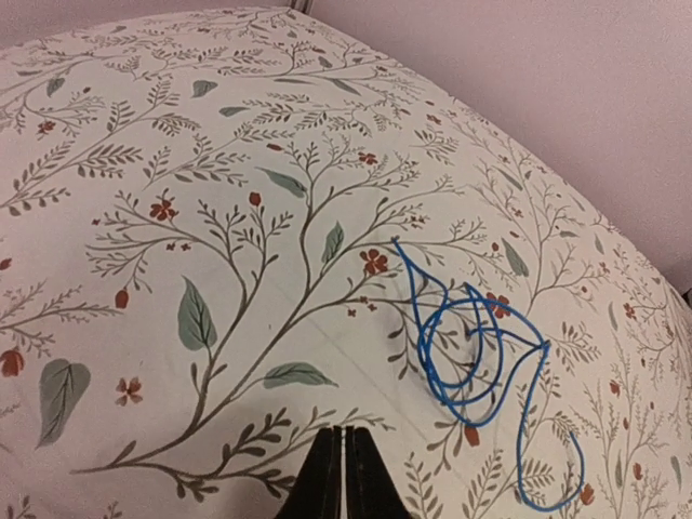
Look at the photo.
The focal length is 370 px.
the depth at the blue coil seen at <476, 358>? Maybe 16.3 centimetres.
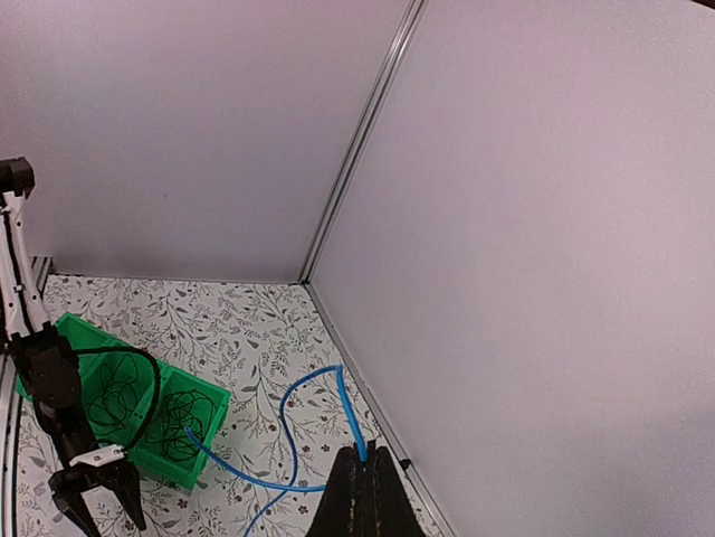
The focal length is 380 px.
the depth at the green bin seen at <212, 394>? Maybe 60.2 centimetres.
